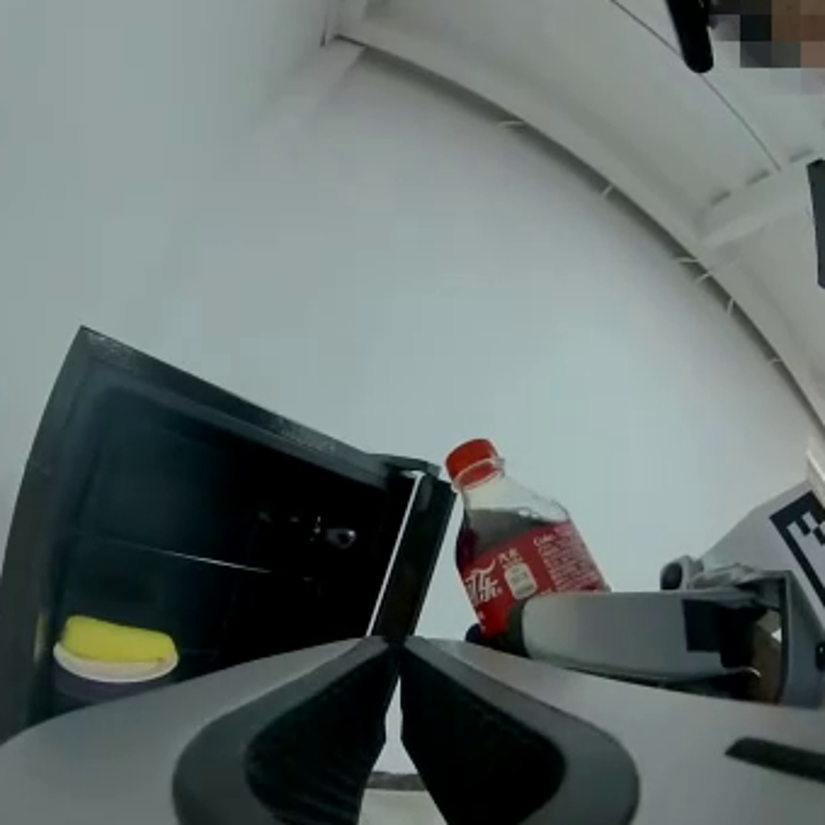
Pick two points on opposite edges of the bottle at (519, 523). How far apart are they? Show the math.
True size: about 5.0 cm
Endpoints: (458, 550), (560, 505)
Size in pixels = sqrt((560 - 458)^2 + (550 - 505)^2) = 111 px
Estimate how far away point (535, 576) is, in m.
0.14
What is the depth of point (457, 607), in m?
1.10
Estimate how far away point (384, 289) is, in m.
1.09
